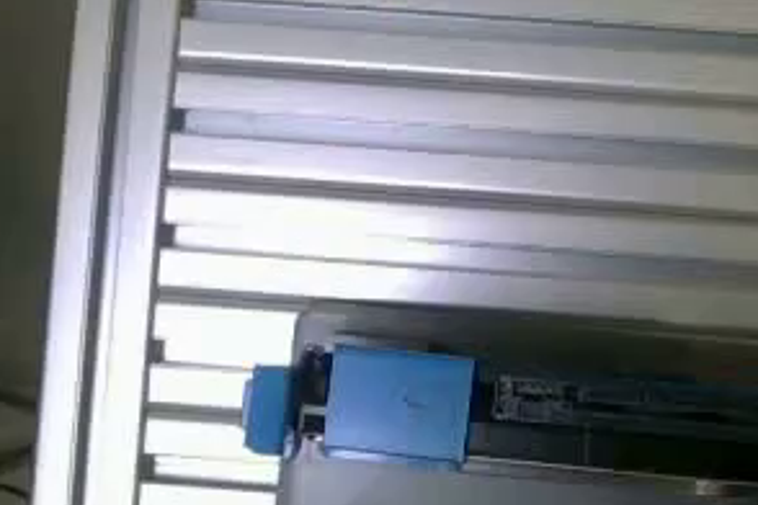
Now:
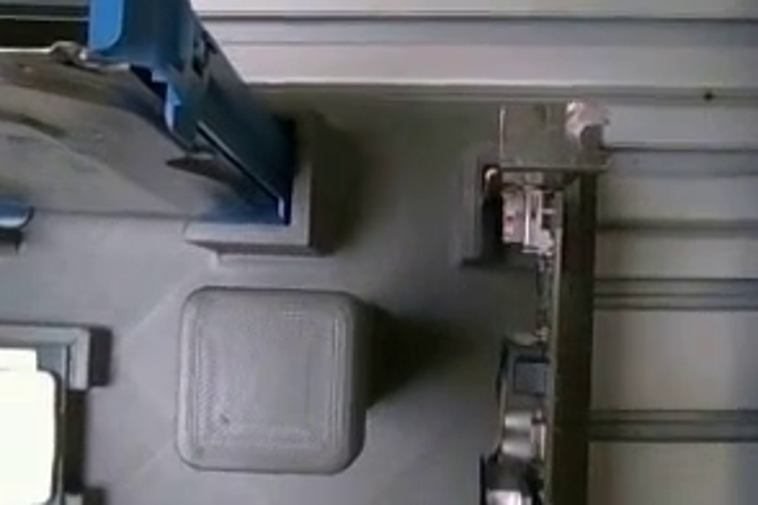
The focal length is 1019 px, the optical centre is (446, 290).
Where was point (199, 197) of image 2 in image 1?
hidden
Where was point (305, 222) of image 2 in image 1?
hidden
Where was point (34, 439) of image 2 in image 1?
out of view
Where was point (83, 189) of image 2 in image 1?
hidden
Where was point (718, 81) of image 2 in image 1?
out of view
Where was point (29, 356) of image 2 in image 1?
out of view
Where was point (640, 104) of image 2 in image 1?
out of view
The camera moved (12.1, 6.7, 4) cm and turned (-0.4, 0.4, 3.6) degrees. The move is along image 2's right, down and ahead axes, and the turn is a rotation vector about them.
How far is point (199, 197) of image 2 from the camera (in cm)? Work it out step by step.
Match in image 1: hidden, so can't triangulate
Depth by eye: about 25.6 cm
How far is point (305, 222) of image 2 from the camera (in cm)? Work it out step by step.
Match in image 1: hidden, so can't triangulate
Depth by eye: about 26.2 cm
